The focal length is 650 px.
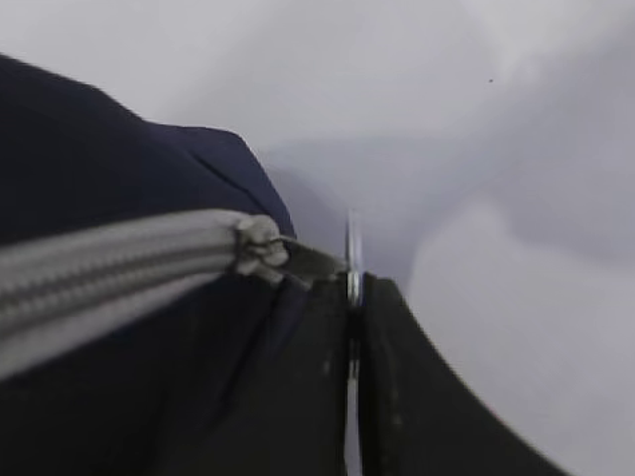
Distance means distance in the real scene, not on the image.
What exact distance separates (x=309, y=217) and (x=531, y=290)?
0.086 metres

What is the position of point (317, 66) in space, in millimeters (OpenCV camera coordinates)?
(0, -72, 271)

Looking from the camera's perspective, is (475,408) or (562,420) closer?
(475,408)

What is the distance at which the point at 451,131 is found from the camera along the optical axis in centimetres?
24.9

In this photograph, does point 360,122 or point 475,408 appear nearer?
point 475,408

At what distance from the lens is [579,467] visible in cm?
20.6

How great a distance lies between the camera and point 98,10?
1.005 ft

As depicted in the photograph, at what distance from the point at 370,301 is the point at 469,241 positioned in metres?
0.137

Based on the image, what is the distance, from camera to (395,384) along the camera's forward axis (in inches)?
3.30

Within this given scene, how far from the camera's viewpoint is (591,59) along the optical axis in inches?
9.59

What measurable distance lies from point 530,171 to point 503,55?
51mm

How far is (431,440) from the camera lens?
0.236 feet

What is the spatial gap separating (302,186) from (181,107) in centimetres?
6.8

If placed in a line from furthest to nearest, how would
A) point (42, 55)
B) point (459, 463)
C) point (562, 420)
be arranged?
point (42, 55)
point (562, 420)
point (459, 463)

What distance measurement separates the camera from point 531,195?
0.234 meters

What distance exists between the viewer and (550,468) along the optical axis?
66 mm

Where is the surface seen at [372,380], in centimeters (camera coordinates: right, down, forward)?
(0.8, 2.0, 9.2)

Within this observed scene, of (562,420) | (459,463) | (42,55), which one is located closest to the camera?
(459,463)

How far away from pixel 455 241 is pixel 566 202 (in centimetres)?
4.2

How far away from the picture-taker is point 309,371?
88 mm

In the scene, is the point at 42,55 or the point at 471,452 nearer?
the point at 471,452

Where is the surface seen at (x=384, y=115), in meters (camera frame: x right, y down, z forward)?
(0.027, -0.049, 0.257)
